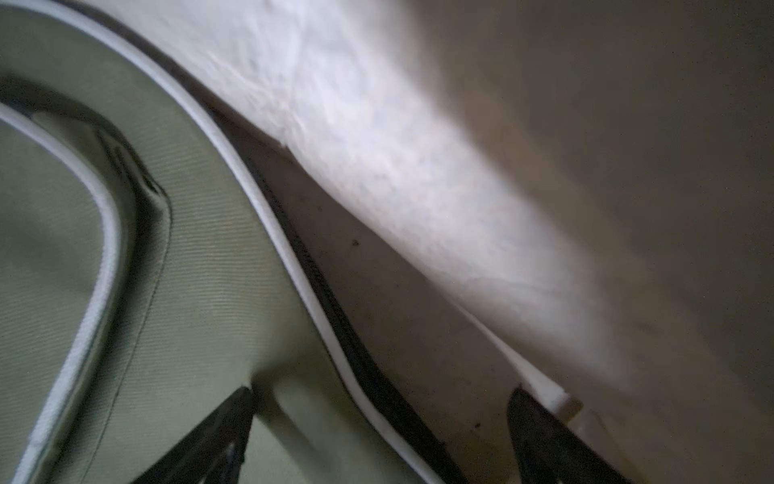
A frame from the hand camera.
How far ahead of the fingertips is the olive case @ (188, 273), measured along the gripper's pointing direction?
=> Approximately 2.0 cm
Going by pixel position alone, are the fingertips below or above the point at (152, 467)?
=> Above
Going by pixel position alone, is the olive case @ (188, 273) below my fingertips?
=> No
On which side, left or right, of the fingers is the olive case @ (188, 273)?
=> Left
